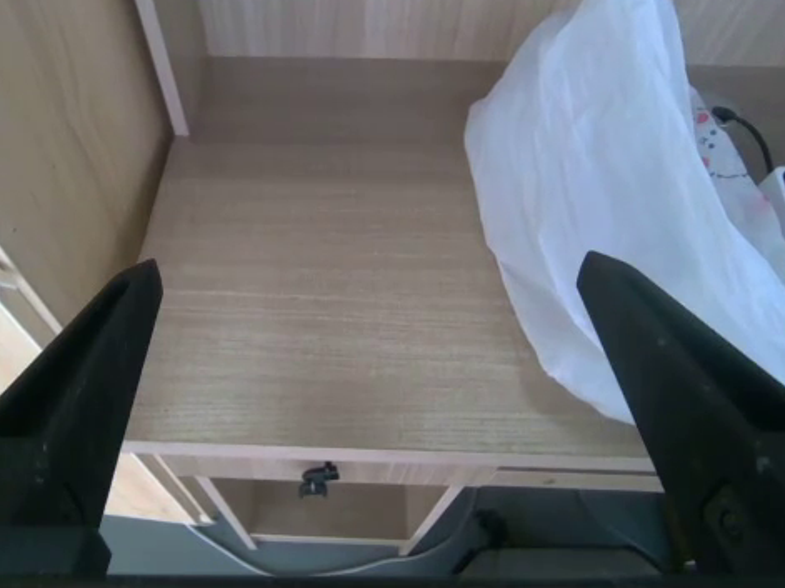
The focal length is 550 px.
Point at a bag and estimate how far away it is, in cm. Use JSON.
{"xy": [617, 205], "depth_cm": 35.2}
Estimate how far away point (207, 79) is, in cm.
62.4
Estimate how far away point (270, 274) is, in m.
0.471
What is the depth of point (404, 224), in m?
0.506
